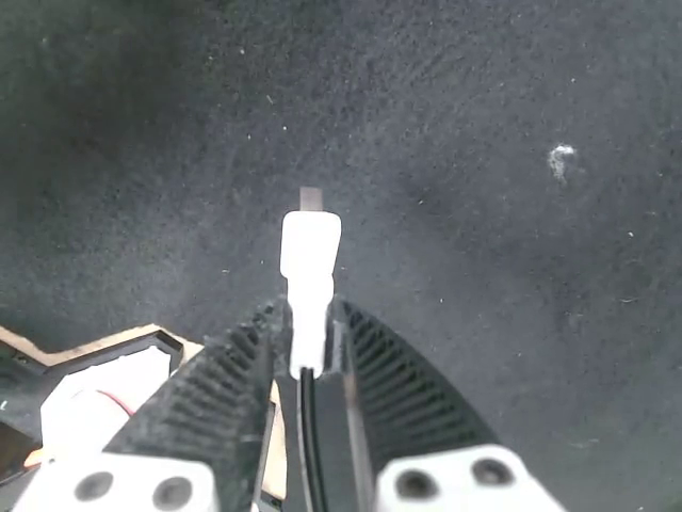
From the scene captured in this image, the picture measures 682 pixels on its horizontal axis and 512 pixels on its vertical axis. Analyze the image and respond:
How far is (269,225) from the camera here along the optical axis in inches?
7.66

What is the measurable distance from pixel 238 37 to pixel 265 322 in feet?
0.346

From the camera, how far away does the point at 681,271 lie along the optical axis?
20.8cm

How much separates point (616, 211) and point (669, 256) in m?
0.034

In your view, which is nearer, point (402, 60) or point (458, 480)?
point (458, 480)

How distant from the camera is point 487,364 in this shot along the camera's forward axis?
222 mm

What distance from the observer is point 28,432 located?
0.231 meters

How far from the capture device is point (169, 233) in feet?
0.639

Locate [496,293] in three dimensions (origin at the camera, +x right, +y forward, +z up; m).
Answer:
(0.069, 0.209, -0.019)

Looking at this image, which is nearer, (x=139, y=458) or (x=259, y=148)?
(x=139, y=458)

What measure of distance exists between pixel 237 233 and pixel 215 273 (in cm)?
2.1

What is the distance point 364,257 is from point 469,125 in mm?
65

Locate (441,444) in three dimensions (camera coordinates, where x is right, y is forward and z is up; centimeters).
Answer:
(1.8, 8.3, -3.3)

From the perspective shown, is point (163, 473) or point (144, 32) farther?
point (144, 32)

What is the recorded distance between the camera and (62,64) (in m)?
0.171

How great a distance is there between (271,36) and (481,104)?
0.079 meters

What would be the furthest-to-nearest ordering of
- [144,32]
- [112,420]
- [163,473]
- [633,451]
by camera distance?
[633,451] > [112,420] > [144,32] > [163,473]

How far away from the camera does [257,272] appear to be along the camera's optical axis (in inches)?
7.96

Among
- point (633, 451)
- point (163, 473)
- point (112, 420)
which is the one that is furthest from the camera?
point (633, 451)

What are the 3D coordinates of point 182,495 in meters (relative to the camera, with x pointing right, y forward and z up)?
(-0.023, 0.074, -0.038)

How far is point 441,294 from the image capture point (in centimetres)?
20.8

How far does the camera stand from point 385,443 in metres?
0.083
